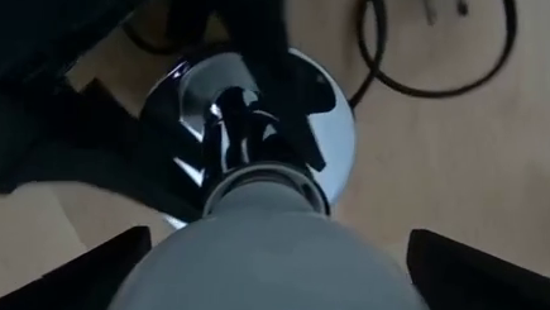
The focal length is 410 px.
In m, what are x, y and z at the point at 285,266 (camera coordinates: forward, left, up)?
(0.064, -0.001, -0.018)

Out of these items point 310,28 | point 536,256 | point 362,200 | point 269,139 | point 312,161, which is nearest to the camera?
point 312,161

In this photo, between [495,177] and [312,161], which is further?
[495,177]

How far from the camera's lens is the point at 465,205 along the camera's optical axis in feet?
0.777

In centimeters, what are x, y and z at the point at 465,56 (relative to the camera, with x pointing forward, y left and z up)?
(20.6, -9.1, 4.7)

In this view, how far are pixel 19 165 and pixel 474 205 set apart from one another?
22.6cm

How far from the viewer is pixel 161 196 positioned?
126mm

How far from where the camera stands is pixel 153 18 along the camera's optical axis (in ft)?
0.560

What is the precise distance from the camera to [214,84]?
17.0 cm

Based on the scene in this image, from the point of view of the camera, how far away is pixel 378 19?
188 millimetres

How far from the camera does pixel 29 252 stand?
0.197 metres

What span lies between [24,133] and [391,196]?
181 mm

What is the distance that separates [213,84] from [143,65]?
0.035 metres

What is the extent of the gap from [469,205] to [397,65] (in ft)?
0.309

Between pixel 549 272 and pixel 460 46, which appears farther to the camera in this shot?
pixel 549 272

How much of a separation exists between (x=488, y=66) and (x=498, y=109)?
0.94 inches

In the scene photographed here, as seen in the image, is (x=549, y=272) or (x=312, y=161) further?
(x=549, y=272)

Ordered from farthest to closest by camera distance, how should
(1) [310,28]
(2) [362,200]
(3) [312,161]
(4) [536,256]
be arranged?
(4) [536,256], (2) [362,200], (1) [310,28], (3) [312,161]

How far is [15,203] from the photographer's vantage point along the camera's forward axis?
187 millimetres

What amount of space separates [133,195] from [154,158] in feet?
0.074

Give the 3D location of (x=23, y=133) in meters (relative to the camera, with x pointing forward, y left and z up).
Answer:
(0.095, 0.061, 0.005)

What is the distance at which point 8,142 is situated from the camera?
0.092 meters

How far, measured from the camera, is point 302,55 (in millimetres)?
186
